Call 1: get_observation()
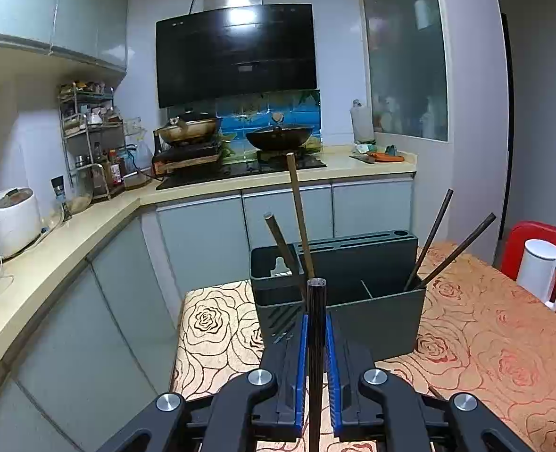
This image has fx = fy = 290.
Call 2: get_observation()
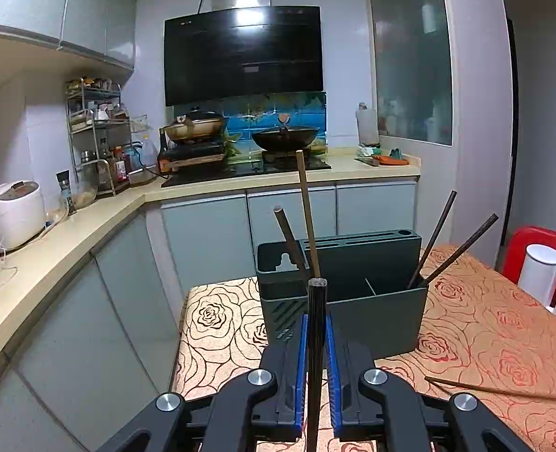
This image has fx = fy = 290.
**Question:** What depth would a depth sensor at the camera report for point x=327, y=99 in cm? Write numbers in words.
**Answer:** one hundred fifty-seven centimetres

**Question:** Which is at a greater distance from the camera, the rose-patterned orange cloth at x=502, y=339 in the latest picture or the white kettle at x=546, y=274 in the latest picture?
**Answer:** the white kettle

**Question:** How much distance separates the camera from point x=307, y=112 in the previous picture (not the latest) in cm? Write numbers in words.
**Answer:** one hundred fifty-eight centimetres

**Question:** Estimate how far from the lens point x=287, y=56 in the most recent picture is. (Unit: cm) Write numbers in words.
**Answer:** one hundred thirty-seven centimetres

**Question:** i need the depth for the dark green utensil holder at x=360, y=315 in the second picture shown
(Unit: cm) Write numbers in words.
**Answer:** thirty-three centimetres

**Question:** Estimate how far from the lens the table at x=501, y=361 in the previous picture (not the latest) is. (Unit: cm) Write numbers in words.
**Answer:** twenty-nine centimetres

